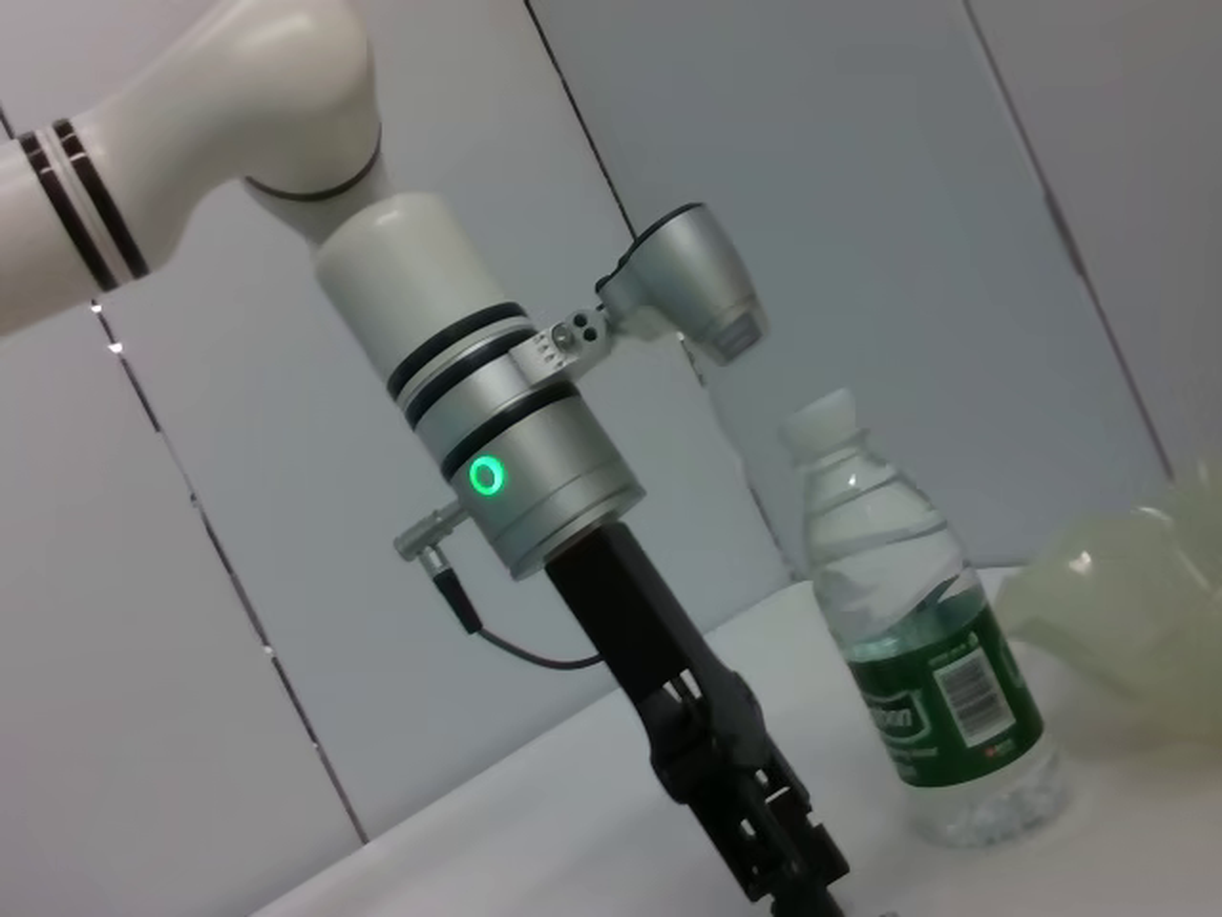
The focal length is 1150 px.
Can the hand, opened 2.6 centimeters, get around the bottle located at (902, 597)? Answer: No
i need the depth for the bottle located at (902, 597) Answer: Around 42.1 centimeters
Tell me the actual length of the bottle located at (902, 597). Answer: Around 17.5 centimeters
